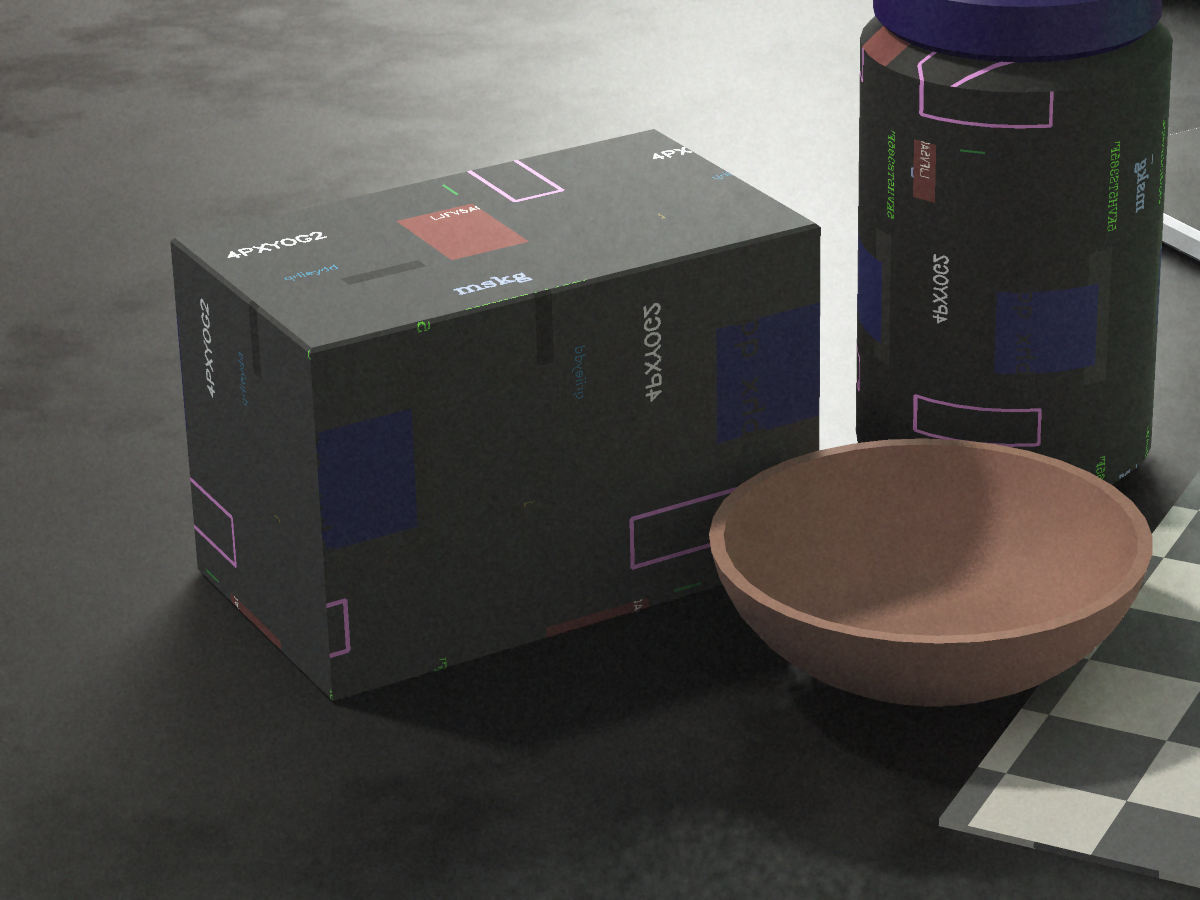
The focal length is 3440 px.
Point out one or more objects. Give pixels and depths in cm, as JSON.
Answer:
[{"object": "box", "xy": [489, 400], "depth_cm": 69.8}]

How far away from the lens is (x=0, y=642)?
2.408 ft

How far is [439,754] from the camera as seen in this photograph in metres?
0.688

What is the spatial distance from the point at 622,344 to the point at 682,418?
25 millimetres

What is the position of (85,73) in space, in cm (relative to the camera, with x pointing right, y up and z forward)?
(-15.8, 11.5, 105.5)

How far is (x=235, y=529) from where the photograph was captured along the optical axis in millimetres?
733

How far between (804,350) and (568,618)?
7.6 centimetres

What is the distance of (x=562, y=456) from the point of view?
2.339 feet

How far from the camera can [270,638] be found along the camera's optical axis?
730mm

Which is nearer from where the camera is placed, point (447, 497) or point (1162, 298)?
point (447, 497)

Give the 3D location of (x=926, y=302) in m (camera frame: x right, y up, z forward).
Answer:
(0.072, 0.032, 0.756)

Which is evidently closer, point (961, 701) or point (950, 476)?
point (961, 701)

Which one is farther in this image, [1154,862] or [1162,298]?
[1162,298]

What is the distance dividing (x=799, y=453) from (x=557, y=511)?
6.0cm

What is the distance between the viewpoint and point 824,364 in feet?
2.794

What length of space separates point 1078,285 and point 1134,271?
0.016 meters

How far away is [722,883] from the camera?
644 mm

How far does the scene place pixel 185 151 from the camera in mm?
993
